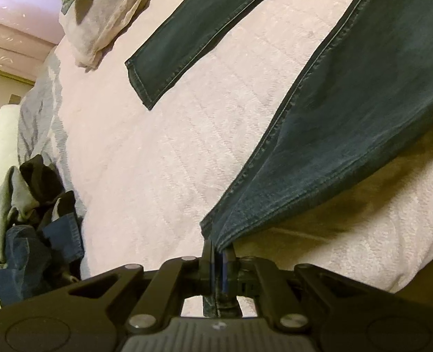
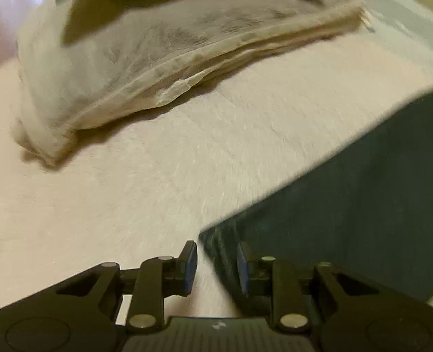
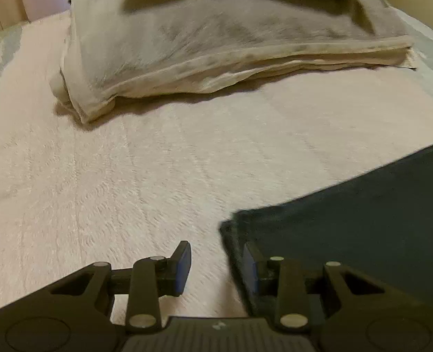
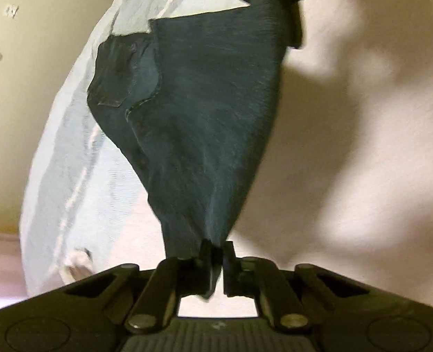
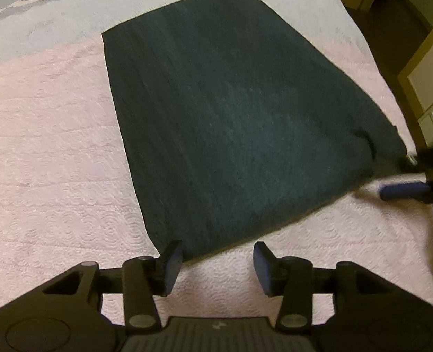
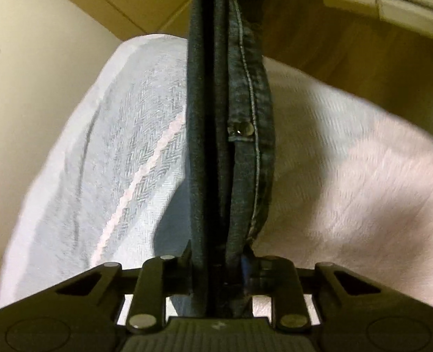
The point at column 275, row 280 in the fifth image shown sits 4 inches from the camera.
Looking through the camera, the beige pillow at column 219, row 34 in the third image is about 12 inches away.
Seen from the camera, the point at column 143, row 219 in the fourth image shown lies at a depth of 16 inches.
